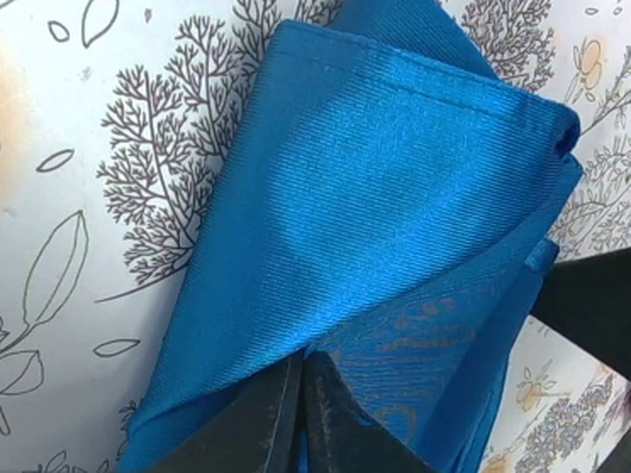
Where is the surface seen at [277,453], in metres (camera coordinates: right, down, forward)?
(-0.005, 0.028, 0.084)

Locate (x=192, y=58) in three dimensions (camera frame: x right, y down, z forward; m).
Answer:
(-0.020, -0.029, 0.112)

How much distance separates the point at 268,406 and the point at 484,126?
66mm

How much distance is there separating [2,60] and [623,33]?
0.601ft

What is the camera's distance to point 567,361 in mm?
278

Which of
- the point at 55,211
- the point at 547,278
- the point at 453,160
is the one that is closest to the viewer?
the point at 55,211

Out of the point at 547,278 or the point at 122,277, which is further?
the point at 547,278

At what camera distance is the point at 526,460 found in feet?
0.95

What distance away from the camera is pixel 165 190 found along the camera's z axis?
4.60 inches

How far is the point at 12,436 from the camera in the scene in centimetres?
11.3

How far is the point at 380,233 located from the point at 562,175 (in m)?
0.05

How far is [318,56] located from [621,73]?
0.14 meters

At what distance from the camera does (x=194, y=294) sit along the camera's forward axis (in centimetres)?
12.1

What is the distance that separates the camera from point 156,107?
110mm

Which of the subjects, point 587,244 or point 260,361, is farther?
point 587,244

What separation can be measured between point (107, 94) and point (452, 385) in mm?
119

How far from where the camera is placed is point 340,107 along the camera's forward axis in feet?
0.37

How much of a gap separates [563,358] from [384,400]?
141mm

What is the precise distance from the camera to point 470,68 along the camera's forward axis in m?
0.13

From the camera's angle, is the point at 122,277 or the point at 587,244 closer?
the point at 122,277

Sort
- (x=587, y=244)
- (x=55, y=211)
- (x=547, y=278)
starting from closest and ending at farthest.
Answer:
(x=55, y=211) < (x=547, y=278) < (x=587, y=244)

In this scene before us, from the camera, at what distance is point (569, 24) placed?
186mm

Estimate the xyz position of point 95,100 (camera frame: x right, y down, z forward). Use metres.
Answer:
(-0.034, -0.021, 0.103)
